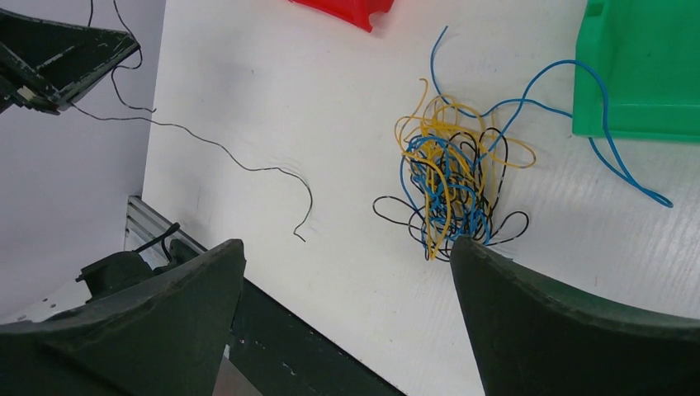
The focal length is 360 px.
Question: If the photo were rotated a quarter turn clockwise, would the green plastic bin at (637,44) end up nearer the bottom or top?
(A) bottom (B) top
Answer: A

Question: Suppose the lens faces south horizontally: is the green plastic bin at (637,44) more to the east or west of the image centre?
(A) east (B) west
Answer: B

